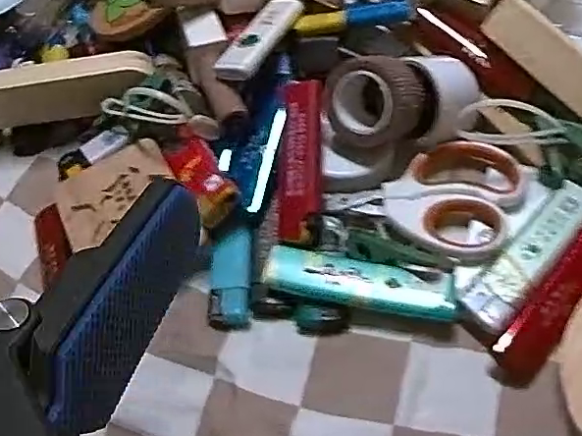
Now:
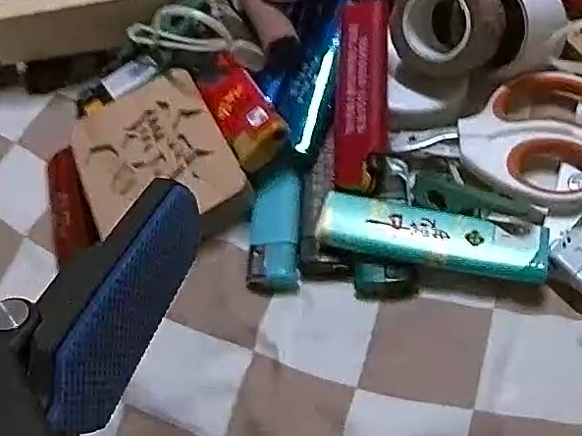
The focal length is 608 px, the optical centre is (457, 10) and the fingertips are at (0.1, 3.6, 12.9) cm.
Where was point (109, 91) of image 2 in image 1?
[87, 157]
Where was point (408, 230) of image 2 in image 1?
[339, 277]
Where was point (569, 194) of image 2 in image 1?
[476, 247]
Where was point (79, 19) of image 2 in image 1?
[57, 92]
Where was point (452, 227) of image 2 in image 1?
[375, 275]
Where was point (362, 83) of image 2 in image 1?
[301, 154]
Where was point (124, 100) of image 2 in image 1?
[100, 165]
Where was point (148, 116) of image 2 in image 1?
[122, 180]
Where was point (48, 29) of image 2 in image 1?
[30, 100]
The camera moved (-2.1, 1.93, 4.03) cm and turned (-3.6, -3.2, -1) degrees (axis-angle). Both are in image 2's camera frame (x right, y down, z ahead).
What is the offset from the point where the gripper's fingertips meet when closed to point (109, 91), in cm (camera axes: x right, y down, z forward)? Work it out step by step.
In image 1: (87, 157)
Lens distortion: too large to triangulate
Depth by eye ≈ 24.3 cm
Right of the camera ≈ -15.9 cm
Down from the camera ≈ 3.7 cm
From the fingertips = (right, down, depth) - fingertips = (-15.9, 3.7, 24.3) - (0.1, 3.6, 12.9) = (-16.0, 0.1, 11.4) cm
Between the fingers? no
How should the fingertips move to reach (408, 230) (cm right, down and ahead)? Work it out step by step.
In image 1: (339, 277)
Lens distortion: too large to triangulate
Depth by eye ≈ 19.9 cm
Right of the camera ≈ -1.7 cm
Down from the camera ≈ 7.6 cm
From the fingertips = (right, down, depth) - fingertips = (-1.7, 7.6, 19.9) - (0.1, 3.6, 12.9) = (-1.8, 4.0, 7.0) cm
Between the fingers? no
